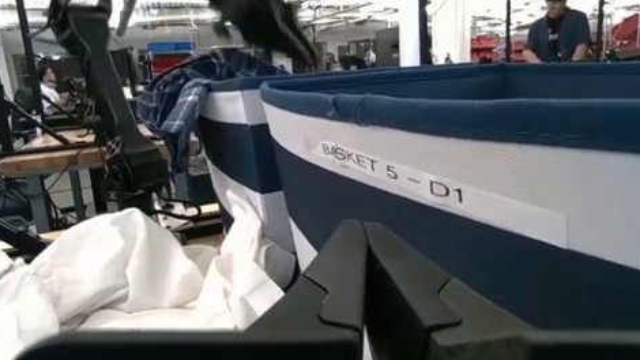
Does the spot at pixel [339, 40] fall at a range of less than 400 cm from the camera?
no
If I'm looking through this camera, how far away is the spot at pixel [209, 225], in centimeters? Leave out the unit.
78.4
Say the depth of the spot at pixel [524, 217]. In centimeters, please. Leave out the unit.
11.0
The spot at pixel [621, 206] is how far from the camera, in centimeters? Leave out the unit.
8.9
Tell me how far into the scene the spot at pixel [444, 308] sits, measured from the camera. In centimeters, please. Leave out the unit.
6.4
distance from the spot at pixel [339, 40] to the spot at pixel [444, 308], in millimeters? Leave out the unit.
5247
